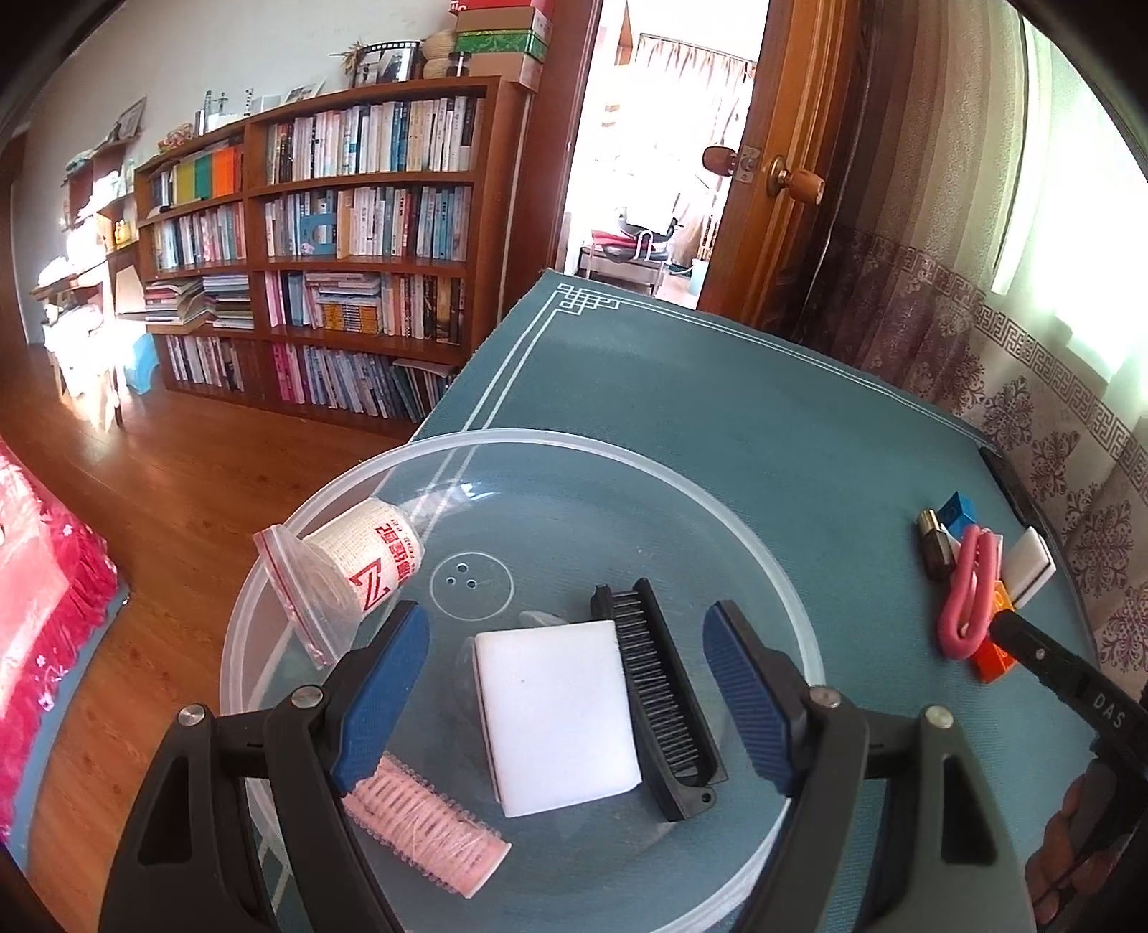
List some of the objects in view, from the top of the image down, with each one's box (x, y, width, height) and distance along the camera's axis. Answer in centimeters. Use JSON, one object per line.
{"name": "wooden bookshelf", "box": [134, 77, 395, 364], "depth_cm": 83.6}
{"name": "clear plastic bowl", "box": [221, 429, 602, 504], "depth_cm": 21.3}
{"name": "white bandage roll", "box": [304, 498, 119, 119], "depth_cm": 15.1}
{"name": "black folding comb", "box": [591, 578, 136, 244], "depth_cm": 13.0}
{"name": "white square block", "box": [474, 620, 167, 197], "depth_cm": 11.7}
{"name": "pink hair curler", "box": [343, 754, 168, 145], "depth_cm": 9.6}

